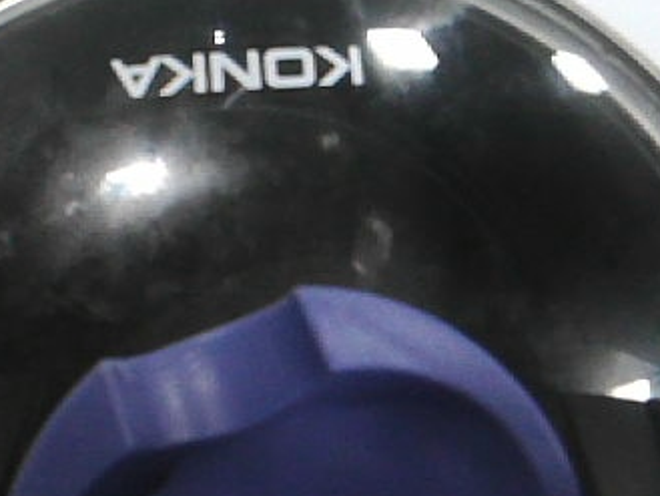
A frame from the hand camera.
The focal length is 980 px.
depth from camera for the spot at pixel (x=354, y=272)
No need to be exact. 14cm from the camera.
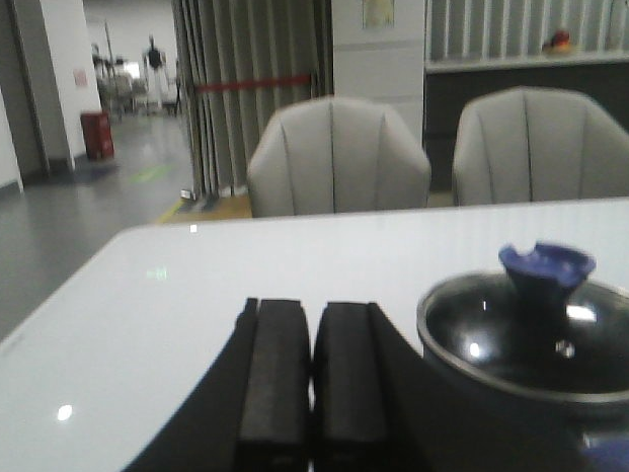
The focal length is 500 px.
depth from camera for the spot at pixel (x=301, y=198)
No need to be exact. 131cm from the camera.
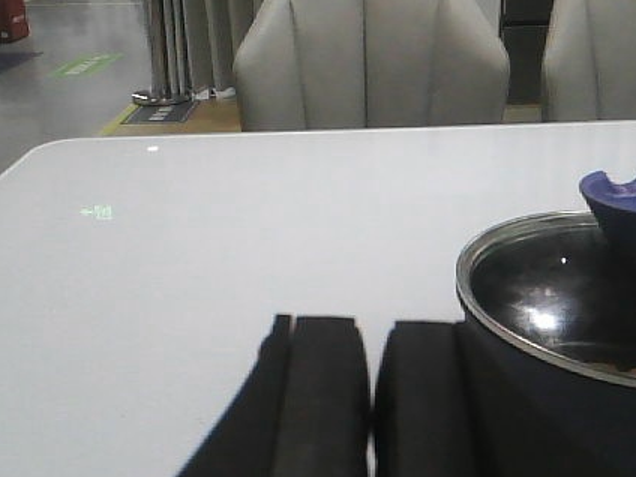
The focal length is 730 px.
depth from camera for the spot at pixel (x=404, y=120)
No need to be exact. 130cm from the camera.
